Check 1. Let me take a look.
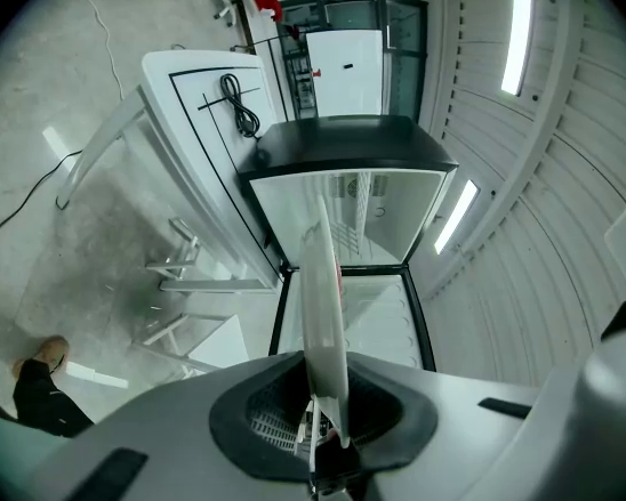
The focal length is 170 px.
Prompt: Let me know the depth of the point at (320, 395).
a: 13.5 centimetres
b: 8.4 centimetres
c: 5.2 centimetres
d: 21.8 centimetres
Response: b

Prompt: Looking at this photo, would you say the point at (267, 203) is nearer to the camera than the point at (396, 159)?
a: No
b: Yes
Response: a

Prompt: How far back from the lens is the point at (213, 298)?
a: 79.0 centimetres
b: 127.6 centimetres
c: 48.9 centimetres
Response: b

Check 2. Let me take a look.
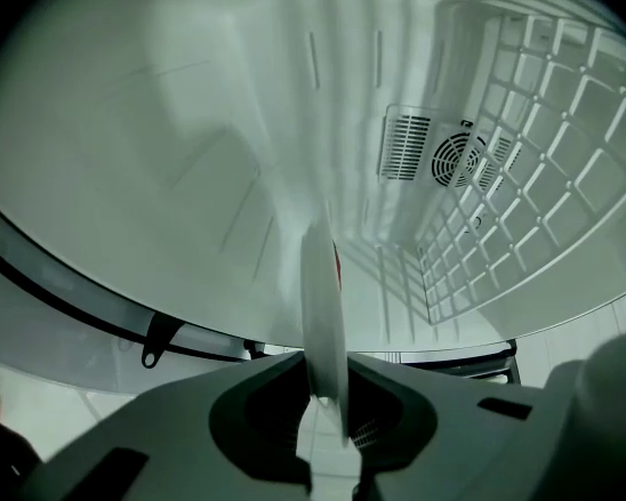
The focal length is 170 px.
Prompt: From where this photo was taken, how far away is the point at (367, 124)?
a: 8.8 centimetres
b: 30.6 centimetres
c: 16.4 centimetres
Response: c

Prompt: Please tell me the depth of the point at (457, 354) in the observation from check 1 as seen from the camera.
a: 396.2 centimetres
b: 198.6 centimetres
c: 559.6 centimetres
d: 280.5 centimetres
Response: b

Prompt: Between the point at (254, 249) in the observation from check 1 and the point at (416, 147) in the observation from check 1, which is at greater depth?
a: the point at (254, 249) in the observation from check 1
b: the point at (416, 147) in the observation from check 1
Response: a

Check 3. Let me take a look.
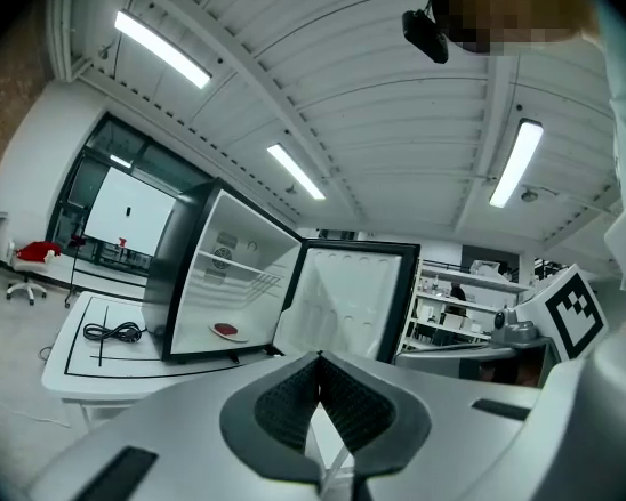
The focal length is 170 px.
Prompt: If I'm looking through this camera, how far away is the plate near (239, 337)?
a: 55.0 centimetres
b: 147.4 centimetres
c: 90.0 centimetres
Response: a

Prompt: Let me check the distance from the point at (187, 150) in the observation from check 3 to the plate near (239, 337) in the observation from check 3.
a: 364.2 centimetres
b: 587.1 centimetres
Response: a

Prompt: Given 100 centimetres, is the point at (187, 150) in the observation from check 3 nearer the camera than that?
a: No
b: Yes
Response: a

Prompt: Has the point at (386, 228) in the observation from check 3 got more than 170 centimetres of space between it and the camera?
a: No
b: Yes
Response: b

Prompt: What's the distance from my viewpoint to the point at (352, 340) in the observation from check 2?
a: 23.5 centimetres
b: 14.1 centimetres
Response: a

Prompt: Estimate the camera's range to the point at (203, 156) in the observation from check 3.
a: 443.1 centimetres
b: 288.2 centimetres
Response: b

